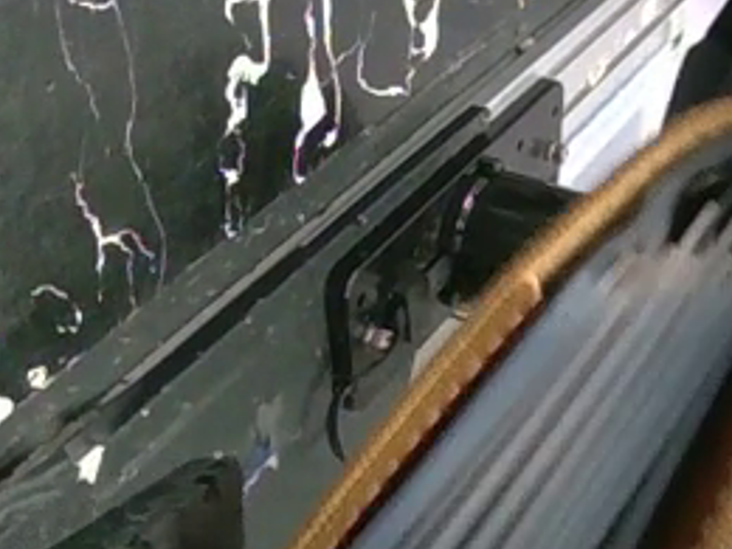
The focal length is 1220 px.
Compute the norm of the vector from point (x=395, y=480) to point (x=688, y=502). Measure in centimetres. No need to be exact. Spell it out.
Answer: Three centimetres
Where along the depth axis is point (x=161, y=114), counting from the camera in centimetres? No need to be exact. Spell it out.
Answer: Thirty-five centimetres
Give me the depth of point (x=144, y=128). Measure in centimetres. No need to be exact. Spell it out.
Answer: Thirty-five centimetres
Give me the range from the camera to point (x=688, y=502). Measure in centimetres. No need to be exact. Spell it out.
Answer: Eleven centimetres
